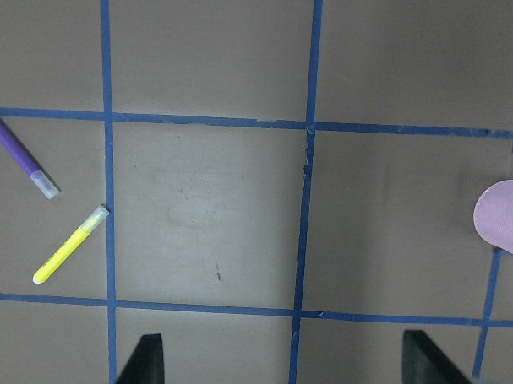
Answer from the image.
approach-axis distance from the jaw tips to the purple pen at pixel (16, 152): 31.6 cm
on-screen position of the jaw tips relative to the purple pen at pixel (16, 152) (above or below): below
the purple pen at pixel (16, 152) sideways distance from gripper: 29.4 cm to the left
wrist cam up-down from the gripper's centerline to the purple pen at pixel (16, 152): 7.9 cm up
